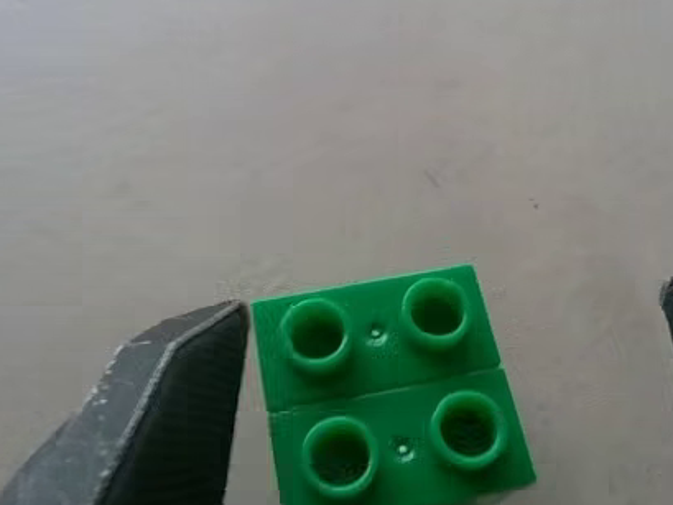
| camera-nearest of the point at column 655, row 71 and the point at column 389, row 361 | The point at column 389, row 361. |
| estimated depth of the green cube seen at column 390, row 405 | 3.7 in. |
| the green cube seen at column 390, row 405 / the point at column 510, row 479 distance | 0.8 in. |
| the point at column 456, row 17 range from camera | 7.2 in. |
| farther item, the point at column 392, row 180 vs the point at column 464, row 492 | The point at column 392, row 180. |
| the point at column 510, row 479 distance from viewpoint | 3.5 in. |
